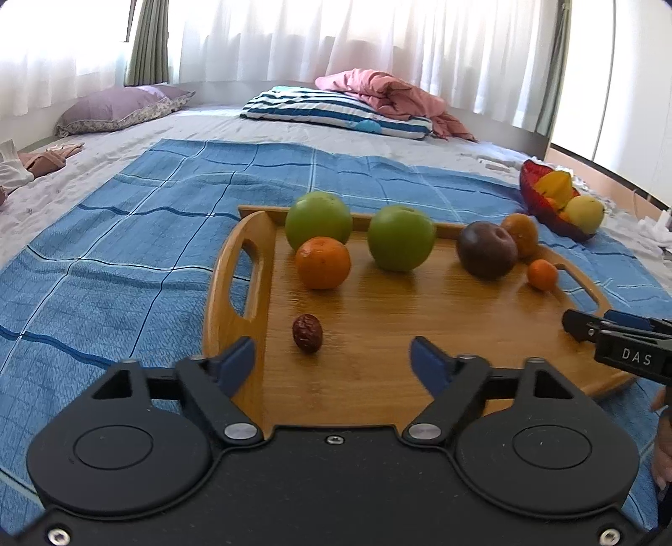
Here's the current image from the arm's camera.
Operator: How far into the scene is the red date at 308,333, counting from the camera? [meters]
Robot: 0.181 m
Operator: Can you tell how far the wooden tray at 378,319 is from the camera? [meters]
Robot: 0.223 m
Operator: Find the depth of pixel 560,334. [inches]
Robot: 9.0 in
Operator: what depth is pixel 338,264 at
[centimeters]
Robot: 22.9 cm
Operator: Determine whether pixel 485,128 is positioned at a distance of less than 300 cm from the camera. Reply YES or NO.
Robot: YES
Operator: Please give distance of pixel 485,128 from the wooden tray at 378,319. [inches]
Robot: 70.0 in
